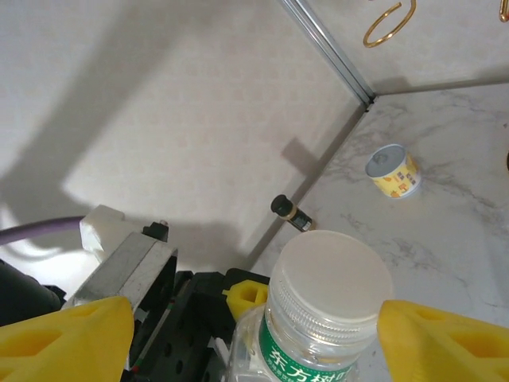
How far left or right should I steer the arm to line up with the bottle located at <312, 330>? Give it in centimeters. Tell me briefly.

About 1.8 centimetres to the right.

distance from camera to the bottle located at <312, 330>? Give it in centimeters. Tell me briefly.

Somewhere near 9.9 centimetres.

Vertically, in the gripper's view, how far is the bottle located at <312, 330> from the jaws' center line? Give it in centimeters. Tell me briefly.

Just 0.9 centimetres down.

